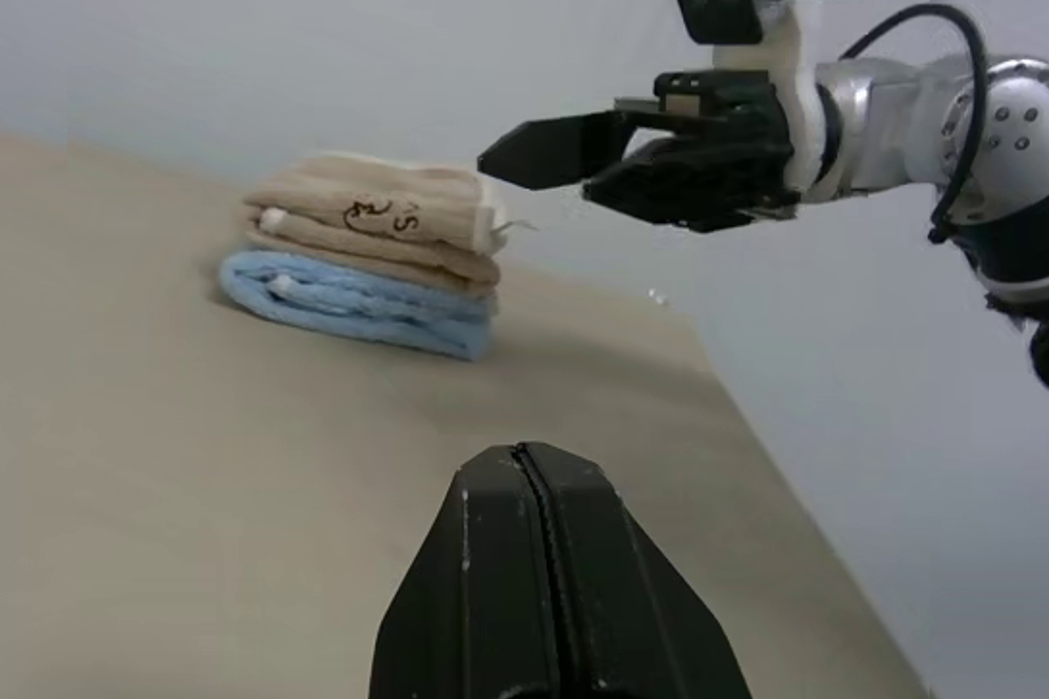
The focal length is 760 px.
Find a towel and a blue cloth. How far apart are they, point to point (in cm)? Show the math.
Towel: at (412, 203), depth ~ 40.8 cm
Blue cloth: at (307, 293), depth ~ 40.4 cm
Offset in the image plane ~ 7.5 cm
Depth offset = 40.8 - 40.4 = 0.4 cm
Distance = sqrt(offset in the image plane**2 + depth offset**2) = sqrt(7.5**2 + 0.4**2) = 7.5 cm
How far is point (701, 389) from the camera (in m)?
0.50
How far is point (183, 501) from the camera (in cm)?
24.9
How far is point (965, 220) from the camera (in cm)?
33.4
